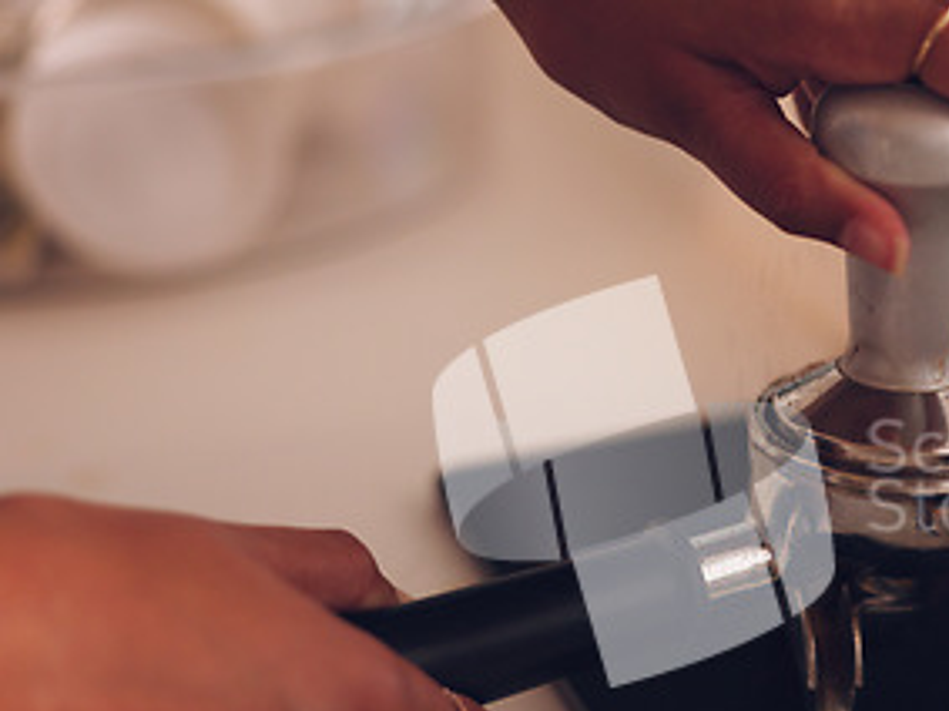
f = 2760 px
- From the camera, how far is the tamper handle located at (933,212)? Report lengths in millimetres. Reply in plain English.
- 624 mm, roughly.
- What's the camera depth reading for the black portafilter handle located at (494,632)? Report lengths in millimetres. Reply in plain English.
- The black portafilter handle located at (494,632) sits about 624 mm away.
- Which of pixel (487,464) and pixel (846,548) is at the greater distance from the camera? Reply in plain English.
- Pixel (487,464) is farther.
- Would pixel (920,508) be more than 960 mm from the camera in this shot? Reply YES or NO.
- NO
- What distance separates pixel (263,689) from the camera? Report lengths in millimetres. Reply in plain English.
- Pixel (263,689) sits about 563 mm away.
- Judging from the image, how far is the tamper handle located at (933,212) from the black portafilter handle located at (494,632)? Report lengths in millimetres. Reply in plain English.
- Approximately 137 mm.
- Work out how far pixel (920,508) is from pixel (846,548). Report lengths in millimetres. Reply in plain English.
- Roughly 23 mm.
